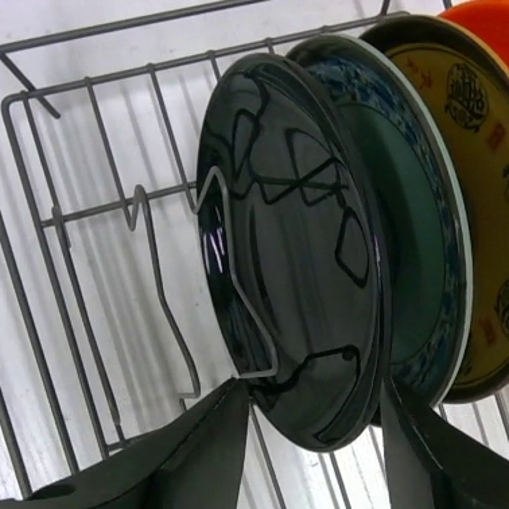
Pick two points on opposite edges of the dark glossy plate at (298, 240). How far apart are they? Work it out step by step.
True span ~ 13.5 cm
Opposite edges: (263, 56), (325, 448)
Span in the image = sqrt((325 - 263)**2 + (448 - 56)**2) = 397 px
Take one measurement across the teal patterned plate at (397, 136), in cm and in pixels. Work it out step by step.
True span ~ 11.1 cm
Opposite edges: (347, 38), (456, 374)
Span in the image = sqrt((456 - 347)**2 + (374 - 38)**2) = 353 px
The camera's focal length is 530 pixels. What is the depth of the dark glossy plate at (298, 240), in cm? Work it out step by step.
Distance = focal length * true span / span in the image = 530 * 13.5 / 397 = 18.0 cm
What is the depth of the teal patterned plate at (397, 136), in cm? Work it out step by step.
Distance = focal length * true span / span in the image = 530 * 11.1 / 353 = 16.7 cm
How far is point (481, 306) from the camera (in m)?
0.204
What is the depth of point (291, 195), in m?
0.183
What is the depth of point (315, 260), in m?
0.180
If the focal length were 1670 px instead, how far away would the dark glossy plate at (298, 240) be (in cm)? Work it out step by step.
Distance = focal length * true span / span in the image = 1670 * 13.5 / 397 = 56.8 cm
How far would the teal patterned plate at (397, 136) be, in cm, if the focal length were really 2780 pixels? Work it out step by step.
Distance = focal length * true span / span in the image = 2780 * 11.1 / 353 = 87.4 cm
